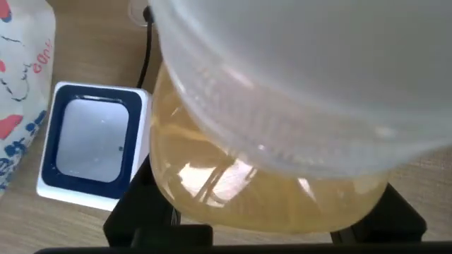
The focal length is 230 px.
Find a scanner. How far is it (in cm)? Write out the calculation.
Pixel: (92, 148)
Endpoints: (85, 205), (107, 86)
Size in the image = √((107 − 85)² + (205 − 86)²) = 121 px
True size ≈ 9.8 cm
Depth = focal length × true size / size in the image = 230 × 9.8 / 121 = 18.6 cm
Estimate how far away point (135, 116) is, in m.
0.185
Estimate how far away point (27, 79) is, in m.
0.219
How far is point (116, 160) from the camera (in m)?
0.183
